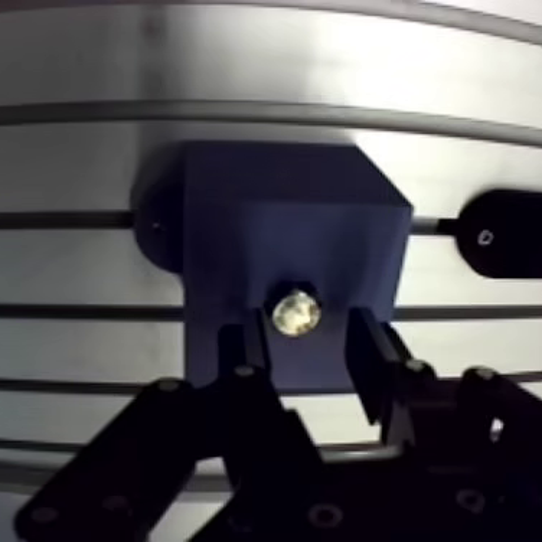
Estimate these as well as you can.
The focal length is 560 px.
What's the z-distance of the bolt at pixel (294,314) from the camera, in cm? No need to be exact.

Roughly 18 centimetres from the viewpoint.

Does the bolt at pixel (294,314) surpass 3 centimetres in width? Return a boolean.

False

